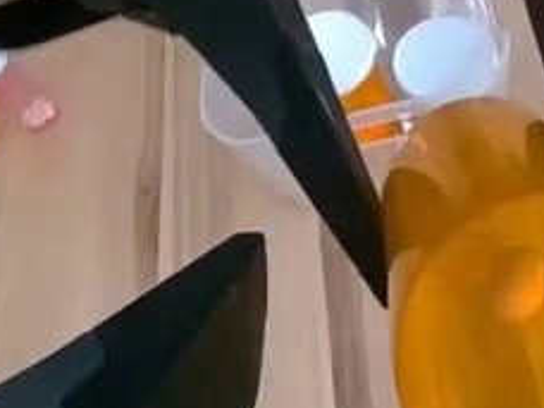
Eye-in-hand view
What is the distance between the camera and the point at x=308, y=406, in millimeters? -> 358 millimeters.
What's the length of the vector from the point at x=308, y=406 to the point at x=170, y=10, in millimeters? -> 256 millimeters.
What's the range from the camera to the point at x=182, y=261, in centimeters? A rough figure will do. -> 41 centimeters.
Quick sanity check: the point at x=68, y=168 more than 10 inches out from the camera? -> Yes.
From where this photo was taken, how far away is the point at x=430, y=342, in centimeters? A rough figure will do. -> 11 centimeters.
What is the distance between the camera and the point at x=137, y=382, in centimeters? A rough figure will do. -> 7 centimeters.
